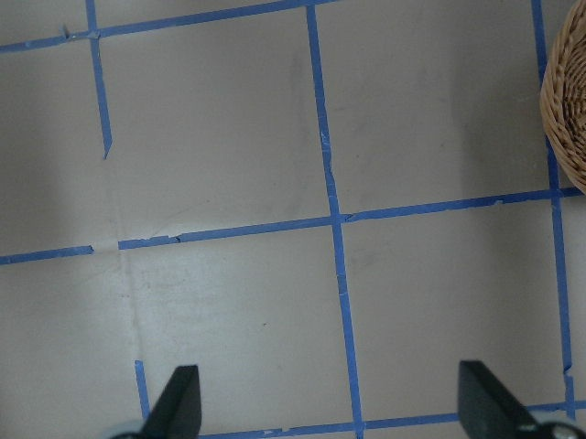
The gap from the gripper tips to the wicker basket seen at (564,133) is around three hundred fifty-one millimetres.
